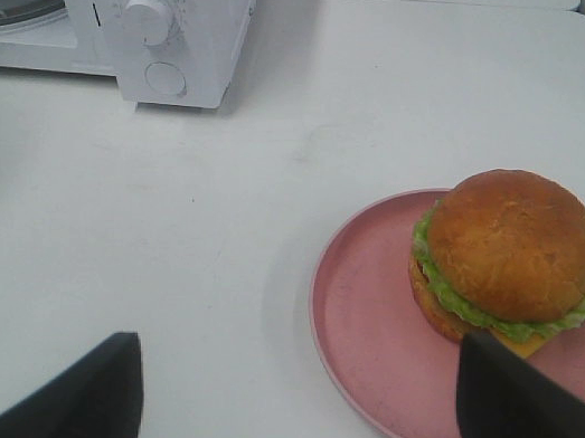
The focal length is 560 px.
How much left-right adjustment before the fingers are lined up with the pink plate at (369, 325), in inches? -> right: 2.0 in
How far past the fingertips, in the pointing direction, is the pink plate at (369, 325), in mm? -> 230 mm
